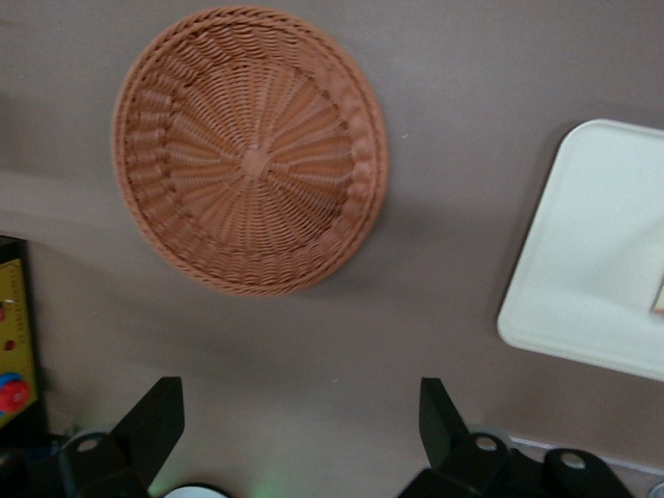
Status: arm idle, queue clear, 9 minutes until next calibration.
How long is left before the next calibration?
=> There are 9 minutes left until the next calibration.
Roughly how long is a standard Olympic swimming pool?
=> About 50 metres
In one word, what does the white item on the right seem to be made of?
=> Plastic
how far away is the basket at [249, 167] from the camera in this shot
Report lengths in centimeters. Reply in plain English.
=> The z-distance from the camera to the basket at [249, 167] is 45.4 cm.
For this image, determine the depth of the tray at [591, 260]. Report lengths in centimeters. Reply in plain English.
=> From the viewpoint of this photo, the tray at [591, 260] is 44.9 cm away.
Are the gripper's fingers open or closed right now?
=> The gripper is open, with a wide gap between its two black fingers.
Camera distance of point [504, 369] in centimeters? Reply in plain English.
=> The z-distance from the camera to point [504, 369] is 50.6 cm.
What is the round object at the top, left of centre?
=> A woven basket
